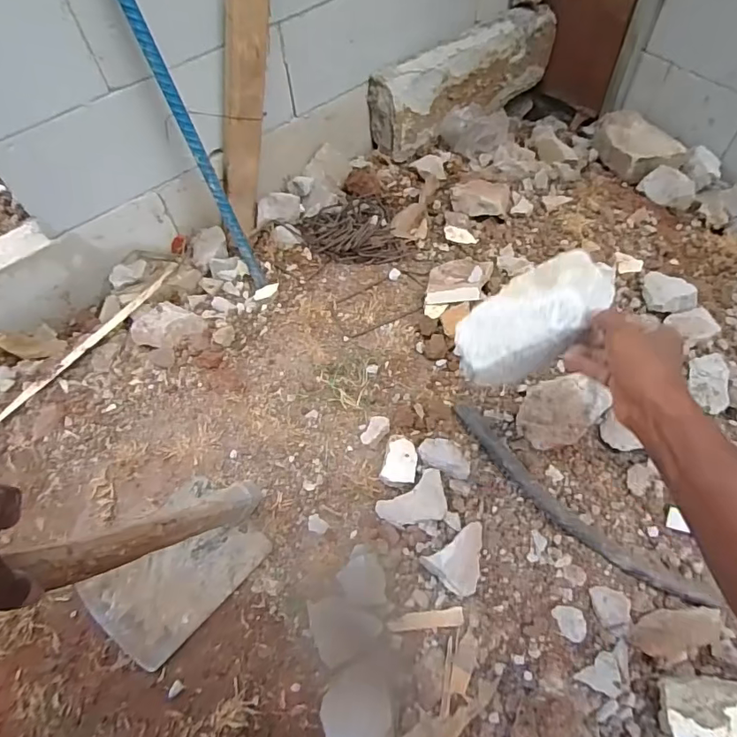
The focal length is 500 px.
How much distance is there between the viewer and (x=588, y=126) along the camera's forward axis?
1496 millimetres

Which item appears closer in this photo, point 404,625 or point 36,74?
point 404,625

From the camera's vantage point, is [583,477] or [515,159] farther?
[515,159]

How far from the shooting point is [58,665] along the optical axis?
729 mm

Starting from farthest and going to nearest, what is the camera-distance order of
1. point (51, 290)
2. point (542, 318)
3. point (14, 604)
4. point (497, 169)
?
point (497, 169) > point (51, 290) > point (542, 318) > point (14, 604)

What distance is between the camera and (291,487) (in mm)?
853

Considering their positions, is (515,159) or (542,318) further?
(515,159)

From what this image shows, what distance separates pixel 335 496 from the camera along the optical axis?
0.846 metres

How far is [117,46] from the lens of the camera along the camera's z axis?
0.880 m

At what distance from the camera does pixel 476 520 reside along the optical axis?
0.812 m

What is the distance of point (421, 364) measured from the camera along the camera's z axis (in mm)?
963

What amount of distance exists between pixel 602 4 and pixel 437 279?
3.207 feet

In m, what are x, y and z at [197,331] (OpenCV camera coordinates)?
(-0.358, -0.077, 1.046)

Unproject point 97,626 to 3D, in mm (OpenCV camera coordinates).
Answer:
(-408, 388, 752)

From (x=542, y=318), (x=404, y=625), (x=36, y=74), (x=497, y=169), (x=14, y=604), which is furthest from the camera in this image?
(x=497, y=169)

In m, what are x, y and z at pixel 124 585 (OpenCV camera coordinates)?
(-0.370, 0.329, 0.757)

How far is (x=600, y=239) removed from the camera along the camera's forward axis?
1.117m

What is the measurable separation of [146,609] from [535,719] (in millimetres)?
561

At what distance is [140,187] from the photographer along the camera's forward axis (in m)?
1.071

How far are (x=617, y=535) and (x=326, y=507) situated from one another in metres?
0.456

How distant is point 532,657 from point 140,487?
66.3cm

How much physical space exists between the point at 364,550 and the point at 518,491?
270mm

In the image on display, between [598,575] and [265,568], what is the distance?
0.505m
